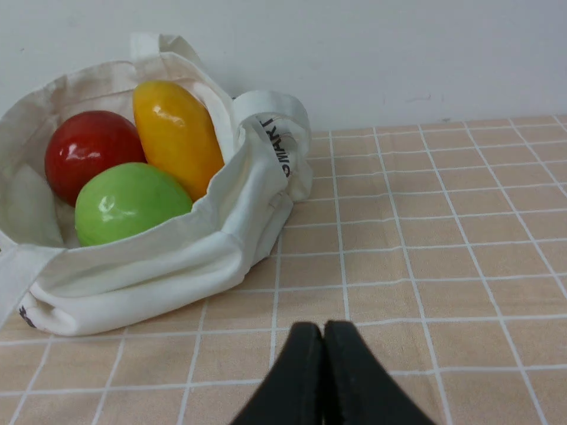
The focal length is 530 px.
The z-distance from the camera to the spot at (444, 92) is 0.551 m.
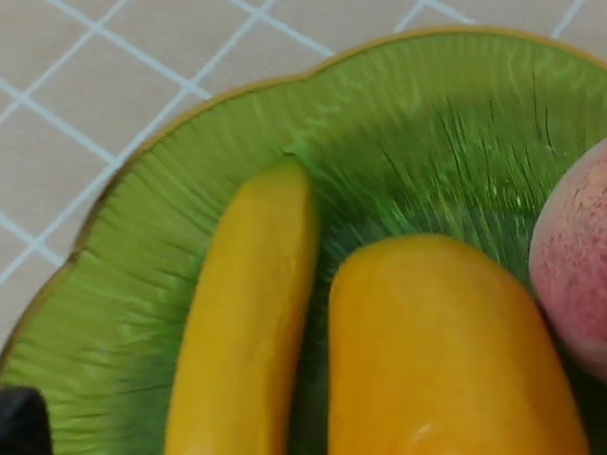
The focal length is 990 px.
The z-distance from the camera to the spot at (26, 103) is 0.326 m.
